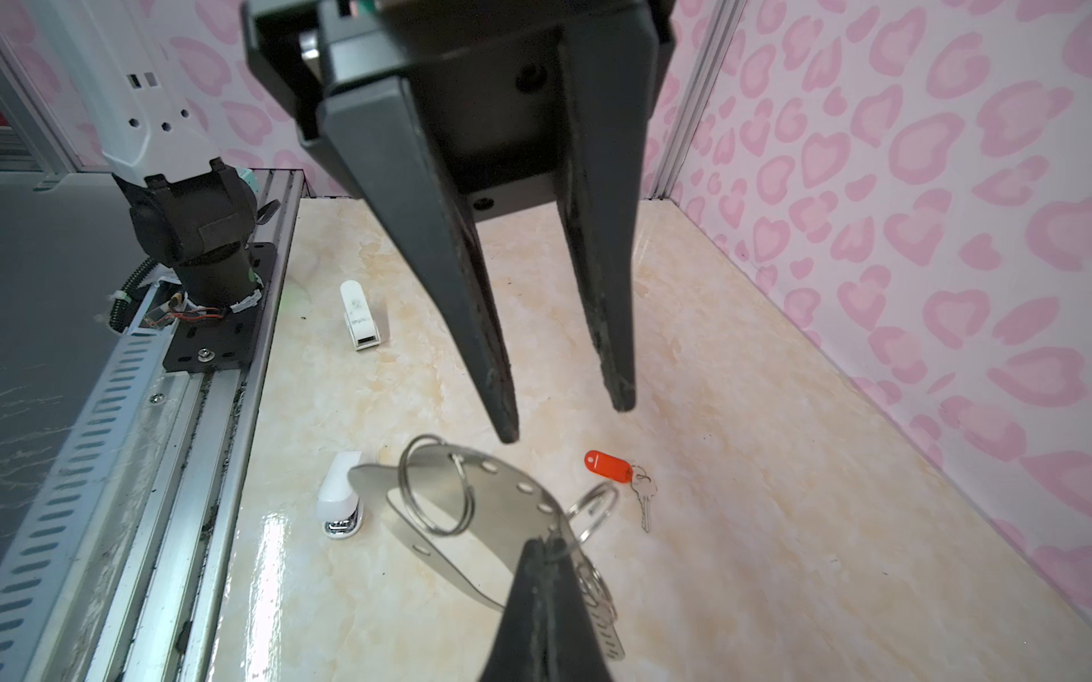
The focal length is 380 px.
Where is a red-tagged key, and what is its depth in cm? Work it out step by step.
Pixel: (604, 465)
Edges: (585, 458), (632, 475)
Size in pixels = sqrt((632 - 585)^2 + (475 - 458)^2) = 50 px
True size: about 4.8 cm
Depth = focal length * true size / size in pixels = 380 * 4.8 / 50 = 36.5 cm
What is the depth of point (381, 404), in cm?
38.7
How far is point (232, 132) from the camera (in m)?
0.601
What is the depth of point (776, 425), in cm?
45.4
